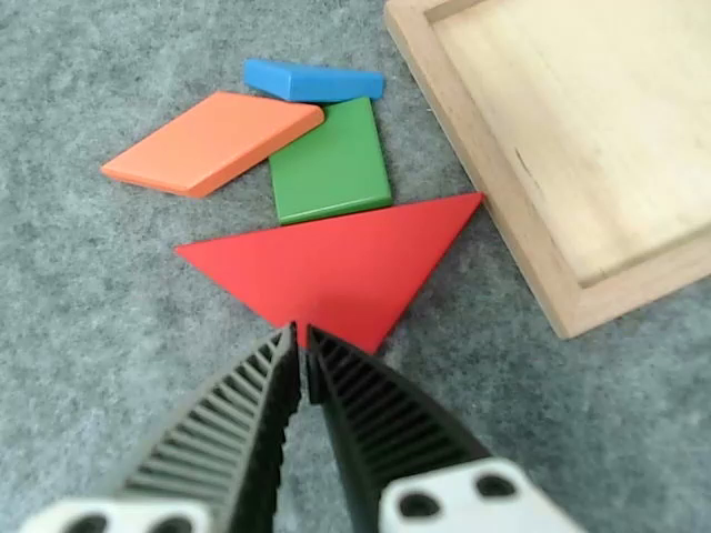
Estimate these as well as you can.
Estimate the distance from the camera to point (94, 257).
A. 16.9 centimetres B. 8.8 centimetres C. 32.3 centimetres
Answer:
A. 16.9 centimetres
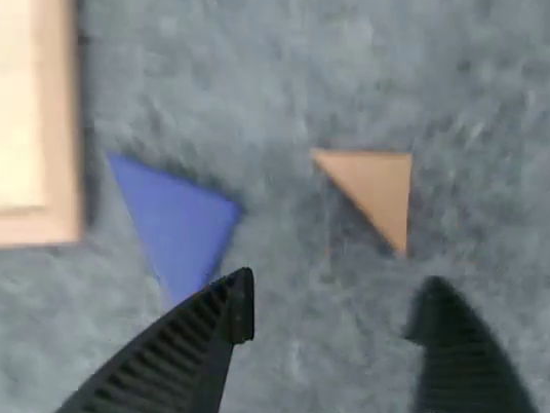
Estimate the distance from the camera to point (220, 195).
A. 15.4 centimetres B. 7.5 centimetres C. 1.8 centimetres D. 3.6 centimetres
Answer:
A. 15.4 centimetres
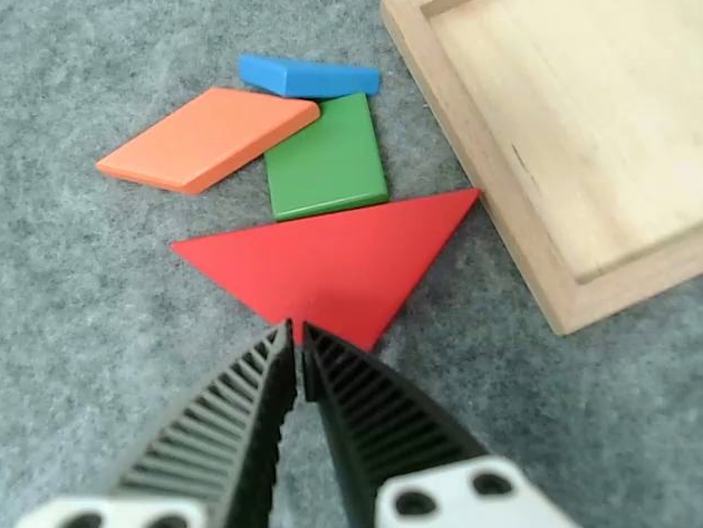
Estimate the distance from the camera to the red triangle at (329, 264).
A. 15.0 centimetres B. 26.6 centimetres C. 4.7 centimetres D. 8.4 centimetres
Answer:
A. 15.0 centimetres
